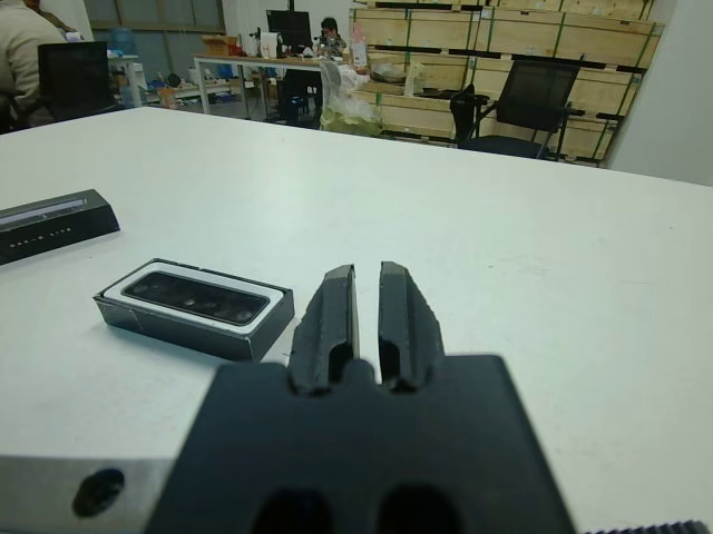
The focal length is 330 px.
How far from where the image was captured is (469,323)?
0.23 metres

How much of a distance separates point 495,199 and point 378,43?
289.5cm

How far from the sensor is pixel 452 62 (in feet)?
8.04

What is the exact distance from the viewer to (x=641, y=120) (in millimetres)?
1914

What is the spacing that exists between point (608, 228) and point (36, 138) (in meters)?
0.87

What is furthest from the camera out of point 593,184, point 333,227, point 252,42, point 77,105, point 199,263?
point 252,42

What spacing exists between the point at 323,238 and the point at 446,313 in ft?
0.46

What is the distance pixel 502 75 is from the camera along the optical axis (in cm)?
225.4

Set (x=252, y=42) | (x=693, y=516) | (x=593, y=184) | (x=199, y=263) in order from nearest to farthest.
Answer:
1. (x=693, y=516)
2. (x=199, y=263)
3. (x=593, y=184)
4. (x=252, y=42)

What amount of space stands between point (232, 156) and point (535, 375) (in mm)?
503

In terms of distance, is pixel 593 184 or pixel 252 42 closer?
pixel 593 184

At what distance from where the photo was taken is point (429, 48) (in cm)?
248.6

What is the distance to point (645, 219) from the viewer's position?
386 millimetres

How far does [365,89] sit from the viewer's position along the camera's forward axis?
8.277 feet

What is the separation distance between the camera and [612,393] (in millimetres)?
183

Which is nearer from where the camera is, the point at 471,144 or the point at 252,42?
the point at 471,144

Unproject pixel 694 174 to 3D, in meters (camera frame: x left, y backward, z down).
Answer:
(-1.910, -1.880, -0.653)

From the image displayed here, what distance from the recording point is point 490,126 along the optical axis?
7.815 feet

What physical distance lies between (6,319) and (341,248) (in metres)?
0.23

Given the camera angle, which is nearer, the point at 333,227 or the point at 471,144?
the point at 333,227

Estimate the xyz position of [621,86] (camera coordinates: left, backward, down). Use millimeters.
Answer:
(-1573, -2016, -1242)

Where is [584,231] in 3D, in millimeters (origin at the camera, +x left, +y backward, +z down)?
(-230, -352, -57)

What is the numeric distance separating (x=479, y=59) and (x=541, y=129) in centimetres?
69.1
